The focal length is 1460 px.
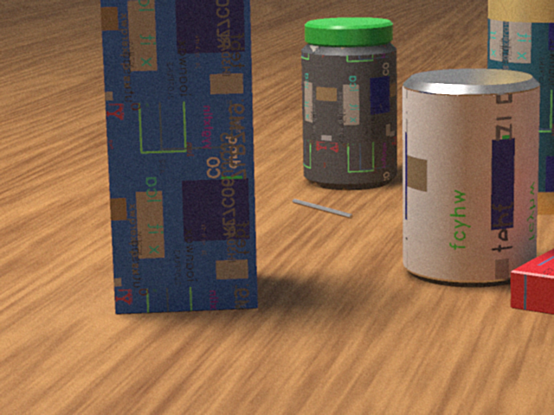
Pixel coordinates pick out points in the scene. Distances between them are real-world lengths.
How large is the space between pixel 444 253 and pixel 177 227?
14.7 centimetres

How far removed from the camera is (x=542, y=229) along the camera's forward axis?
0.911 metres

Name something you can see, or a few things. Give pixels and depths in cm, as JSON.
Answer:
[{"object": "jar", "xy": [349, 103], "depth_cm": 101.4}]

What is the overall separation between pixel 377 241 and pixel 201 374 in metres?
0.256

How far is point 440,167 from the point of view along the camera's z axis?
0.774 m

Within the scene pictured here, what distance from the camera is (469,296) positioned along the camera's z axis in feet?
2.527

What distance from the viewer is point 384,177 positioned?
1035 mm

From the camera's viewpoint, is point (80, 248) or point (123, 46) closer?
point (123, 46)

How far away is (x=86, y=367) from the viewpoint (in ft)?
2.203

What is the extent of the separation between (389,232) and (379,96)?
0.466 ft

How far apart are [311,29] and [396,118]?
0.088 metres

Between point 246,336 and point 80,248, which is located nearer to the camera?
point 246,336

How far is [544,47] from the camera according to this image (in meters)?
0.924

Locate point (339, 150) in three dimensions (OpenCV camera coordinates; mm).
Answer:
(44, -40, 1023)

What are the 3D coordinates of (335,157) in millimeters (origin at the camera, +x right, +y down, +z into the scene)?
(41, -35, 1025)

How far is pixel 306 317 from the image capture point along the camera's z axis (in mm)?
740

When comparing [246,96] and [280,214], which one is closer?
[246,96]

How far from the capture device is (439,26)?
2112 millimetres
